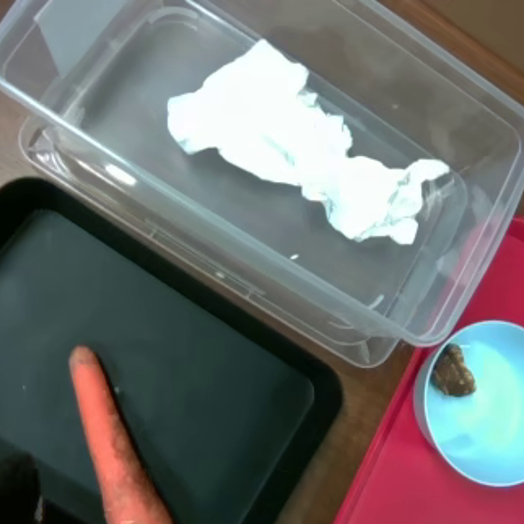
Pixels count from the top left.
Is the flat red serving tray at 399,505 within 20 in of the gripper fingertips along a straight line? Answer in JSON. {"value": true}
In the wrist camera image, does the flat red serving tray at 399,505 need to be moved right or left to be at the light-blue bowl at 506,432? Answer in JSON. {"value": "right"}
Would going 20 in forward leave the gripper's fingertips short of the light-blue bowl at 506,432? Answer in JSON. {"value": false}
